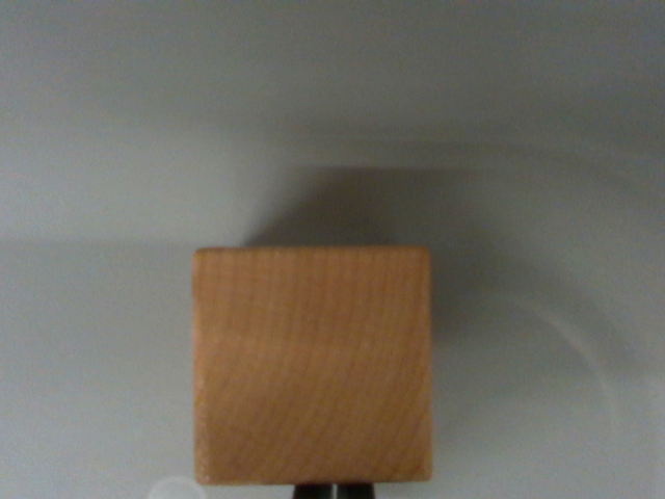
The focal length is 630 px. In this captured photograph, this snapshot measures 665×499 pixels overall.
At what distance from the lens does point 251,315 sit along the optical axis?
0.385ft

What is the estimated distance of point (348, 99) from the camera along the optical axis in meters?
0.157

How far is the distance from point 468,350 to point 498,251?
26 millimetres

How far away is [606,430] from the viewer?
0.531 ft

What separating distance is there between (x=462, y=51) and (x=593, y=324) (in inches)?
2.97

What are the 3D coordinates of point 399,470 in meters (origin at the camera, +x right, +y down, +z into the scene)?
(0.012, 0.039, 0.118)

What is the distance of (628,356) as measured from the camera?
0.161 meters

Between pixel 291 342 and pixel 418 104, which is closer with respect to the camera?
pixel 291 342

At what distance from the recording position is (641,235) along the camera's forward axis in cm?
15.9

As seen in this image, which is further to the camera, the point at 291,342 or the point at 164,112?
the point at 164,112

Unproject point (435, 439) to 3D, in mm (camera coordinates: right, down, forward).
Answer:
(25, 47, 162)

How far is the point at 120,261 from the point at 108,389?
33 mm

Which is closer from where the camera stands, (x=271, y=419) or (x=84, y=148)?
(x=271, y=419)

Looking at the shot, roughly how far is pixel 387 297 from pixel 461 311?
4.9 cm

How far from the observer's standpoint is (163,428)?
0.163m

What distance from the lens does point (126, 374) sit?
0.162 m

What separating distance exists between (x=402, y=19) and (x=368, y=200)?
0.045 m

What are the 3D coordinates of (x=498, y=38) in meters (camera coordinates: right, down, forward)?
(0.039, -0.053, 0.156)

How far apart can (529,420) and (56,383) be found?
0.120 m

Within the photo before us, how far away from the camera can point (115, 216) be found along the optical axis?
16.0cm

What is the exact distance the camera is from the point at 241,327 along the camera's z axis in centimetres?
11.7
